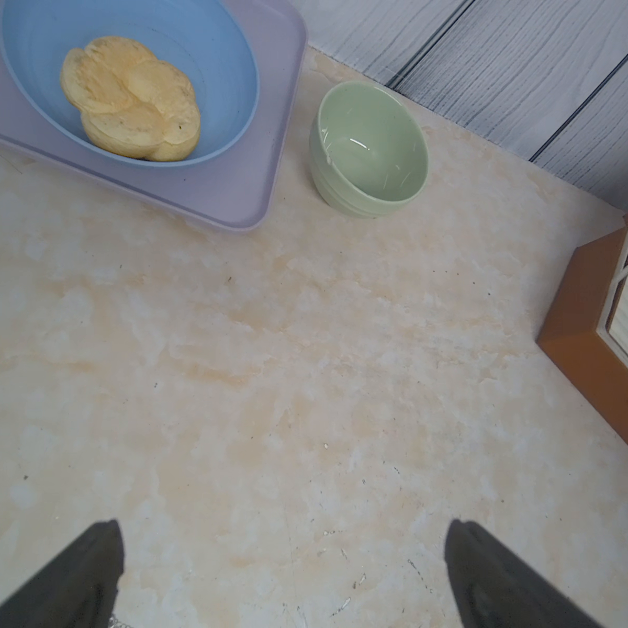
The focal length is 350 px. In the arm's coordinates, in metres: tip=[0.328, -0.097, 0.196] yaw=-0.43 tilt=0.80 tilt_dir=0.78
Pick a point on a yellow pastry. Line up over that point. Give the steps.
Yellow pastry: pixel (131, 92)
Where the gripper would land: (188, 468)
Error right in the image ~ -0.063 m
Error up in the image ~ 0.258 m
Image right, in the arm's axes = (cos(yaw), sin(yaw)) = (cos(-0.43), sin(-0.43)) = (0.909, -0.417)
Image up, in the arm's axes = (-sin(yaw), cos(yaw)) = (0.417, 0.909)
Move = error right * image right + error up * image up = -0.063 * (0.909, -0.417) + 0.258 * (0.417, 0.909) = (0.050, 0.261) m
Target = tip + move = (0.328, -0.097) + (0.050, 0.261) = (0.378, 0.164) m
Length of the move = sqrt(0.050**2 + 0.261**2) = 0.266 m
Lined up before moving (within 0.02 m)? 0.266 >= 0.02, so no
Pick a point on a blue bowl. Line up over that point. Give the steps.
Blue bowl: pixel (190, 31)
Where the gripper would land: (188, 468)
Error right in the image ~ -0.023 m
Error up in the image ~ 0.358 m
Image right, in the arm's axes = (cos(yaw), sin(yaw)) = (cos(-0.43), sin(-0.43)) = (0.909, -0.417)
Image up, in the arm's axes = (-sin(yaw), cos(yaw)) = (0.417, 0.909)
Move = error right * image right + error up * image up = -0.023 * (0.909, -0.417) + 0.358 * (0.417, 0.909) = (0.128, 0.335) m
Target = tip + move = (0.328, -0.097) + (0.128, 0.335) = (0.456, 0.238) m
Length of the move = sqrt(0.128**2 + 0.335**2) = 0.359 m
Lined up before moving (within 0.02 m)? 0.359 >= 0.02, so no
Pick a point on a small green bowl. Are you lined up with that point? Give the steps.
Small green bowl: pixel (368, 142)
Where the gripper would land: (188, 468)
Error right in the image ~ 0.152 m
Error up in the image ~ 0.282 m
Image right, in the arm's axes = (cos(yaw), sin(yaw)) = (cos(-0.43), sin(-0.43)) = (0.909, -0.417)
Image up, in the arm's axes = (-sin(yaw), cos(yaw)) = (0.417, 0.909)
Move = error right * image right + error up * image up = 0.152 * (0.909, -0.417) + 0.282 * (0.417, 0.909) = (0.256, 0.193) m
Target = tip + move = (0.328, -0.097) + (0.256, 0.193) = (0.584, 0.096) m
Length of the move = sqrt(0.256**2 + 0.193**2) = 0.321 m
Lined up (within 0.02 m)? 0.321 >= 0.02, so no
